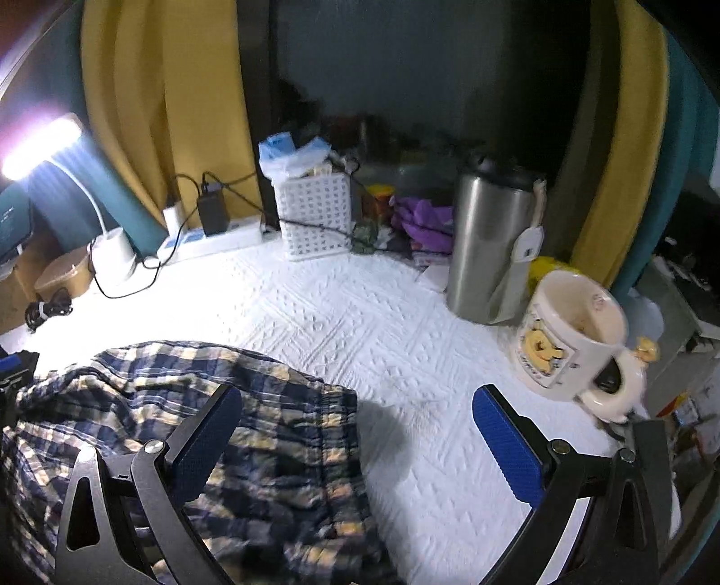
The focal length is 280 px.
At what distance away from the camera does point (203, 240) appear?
0.388 meters

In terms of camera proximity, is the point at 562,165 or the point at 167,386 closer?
the point at 167,386

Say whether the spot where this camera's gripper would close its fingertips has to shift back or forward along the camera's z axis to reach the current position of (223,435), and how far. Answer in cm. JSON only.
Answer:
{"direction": "back", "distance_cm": 4.3}

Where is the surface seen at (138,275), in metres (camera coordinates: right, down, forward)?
(-0.374, -0.053, 0.361)

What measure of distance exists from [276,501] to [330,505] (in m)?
0.032

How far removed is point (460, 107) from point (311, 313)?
1.408 feet

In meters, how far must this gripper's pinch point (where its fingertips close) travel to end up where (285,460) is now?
0.074

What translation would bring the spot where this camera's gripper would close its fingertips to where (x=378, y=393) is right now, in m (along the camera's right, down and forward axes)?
(0.016, 0.033, 0.086)

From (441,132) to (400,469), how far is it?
48.8 centimetres

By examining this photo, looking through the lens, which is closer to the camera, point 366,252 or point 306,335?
point 306,335

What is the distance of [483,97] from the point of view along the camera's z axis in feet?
1.154

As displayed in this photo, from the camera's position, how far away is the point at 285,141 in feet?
0.959

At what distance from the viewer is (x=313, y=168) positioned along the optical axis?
0.972 ft

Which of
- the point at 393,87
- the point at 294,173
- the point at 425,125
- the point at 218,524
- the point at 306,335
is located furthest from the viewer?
the point at 425,125

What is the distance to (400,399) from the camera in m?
0.210

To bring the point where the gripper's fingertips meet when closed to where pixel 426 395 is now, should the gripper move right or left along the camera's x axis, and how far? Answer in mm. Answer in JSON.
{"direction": "right", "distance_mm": 55}

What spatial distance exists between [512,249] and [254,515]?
0.263 metres

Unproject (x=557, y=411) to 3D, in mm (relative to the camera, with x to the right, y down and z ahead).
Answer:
(176, 92, 183)

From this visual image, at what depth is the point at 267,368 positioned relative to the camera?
0.669ft

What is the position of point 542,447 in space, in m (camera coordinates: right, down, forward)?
(0.056, 0.043, 0.062)

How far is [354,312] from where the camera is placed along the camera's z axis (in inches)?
11.45

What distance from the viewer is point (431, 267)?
1.097 feet

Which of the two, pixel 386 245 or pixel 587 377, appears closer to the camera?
pixel 587 377

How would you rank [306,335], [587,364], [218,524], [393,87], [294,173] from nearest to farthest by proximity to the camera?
[218,524] < [587,364] < [306,335] < [294,173] < [393,87]

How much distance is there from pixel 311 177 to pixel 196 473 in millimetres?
317

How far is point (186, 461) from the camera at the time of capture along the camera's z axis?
61mm

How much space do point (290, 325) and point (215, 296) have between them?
0.121 m
